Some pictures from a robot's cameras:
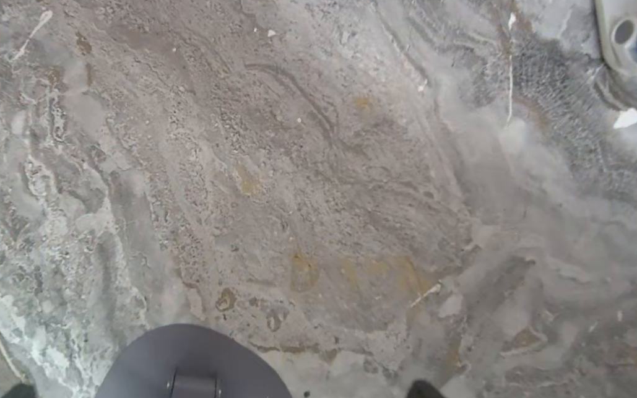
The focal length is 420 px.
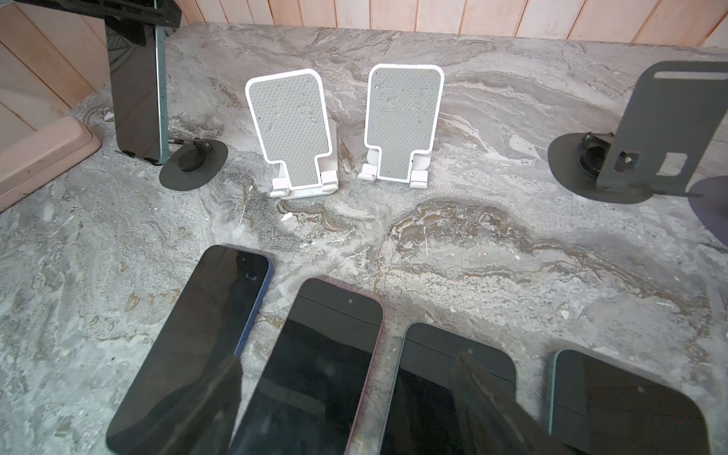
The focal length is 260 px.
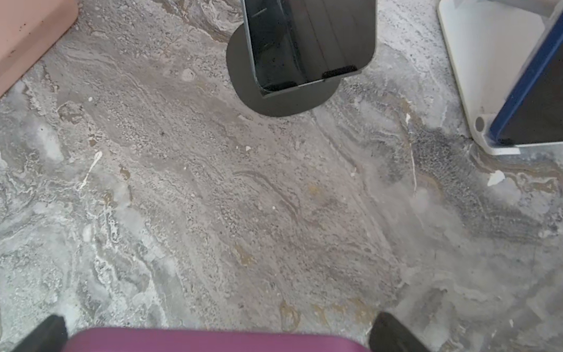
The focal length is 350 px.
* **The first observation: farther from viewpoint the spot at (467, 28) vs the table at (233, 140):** spot at (467, 28)
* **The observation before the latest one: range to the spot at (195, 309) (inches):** 8.4
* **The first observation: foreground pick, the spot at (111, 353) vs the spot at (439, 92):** spot at (111, 353)
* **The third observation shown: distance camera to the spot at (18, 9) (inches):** 8.7
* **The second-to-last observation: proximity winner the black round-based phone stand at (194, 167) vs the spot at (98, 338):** spot at (98, 338)
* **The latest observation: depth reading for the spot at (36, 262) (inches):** 8.6
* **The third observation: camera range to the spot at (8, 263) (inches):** 8.5
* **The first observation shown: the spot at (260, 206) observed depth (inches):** 7.0
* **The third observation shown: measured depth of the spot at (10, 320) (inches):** 8.3
